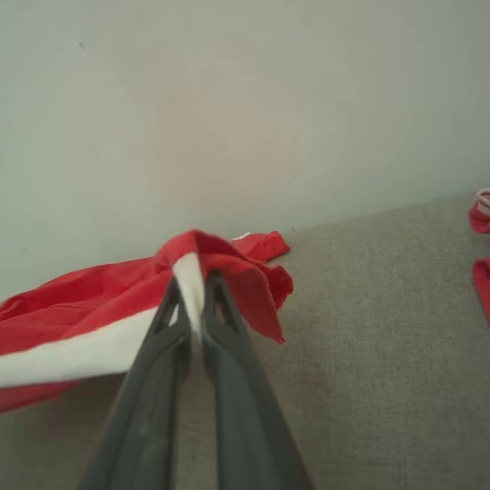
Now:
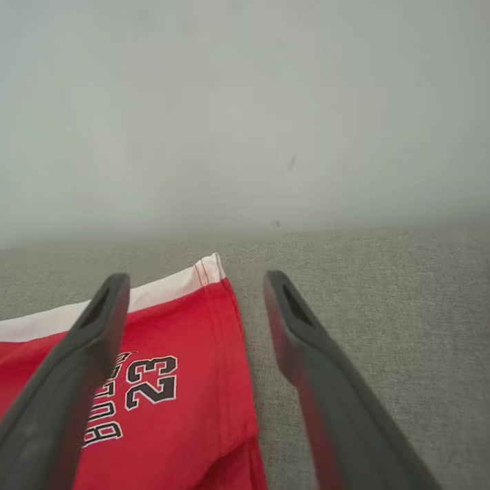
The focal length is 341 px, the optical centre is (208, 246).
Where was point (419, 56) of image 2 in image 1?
[385, 53]
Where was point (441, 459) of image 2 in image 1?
[414, 391]
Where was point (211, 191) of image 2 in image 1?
[229, 208]
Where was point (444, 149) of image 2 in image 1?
[435, 130]
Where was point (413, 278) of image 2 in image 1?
[398, 247]
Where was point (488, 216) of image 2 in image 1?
out of view
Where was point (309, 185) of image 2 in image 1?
[317, 187]
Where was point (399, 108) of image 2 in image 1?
[380, 102]
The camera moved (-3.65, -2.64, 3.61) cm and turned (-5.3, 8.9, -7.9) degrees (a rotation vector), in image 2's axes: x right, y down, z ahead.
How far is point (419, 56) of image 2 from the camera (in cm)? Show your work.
Same point in image 1: (385, 53)
Lens distortion: too large to triangulate
Estimated depth ≈ 28.0 cm
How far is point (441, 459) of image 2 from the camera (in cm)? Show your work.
Same point in image 1: (414, 391)
Lens distortion: too large to triangulate
Estimated depth ≈ 13.8 cm
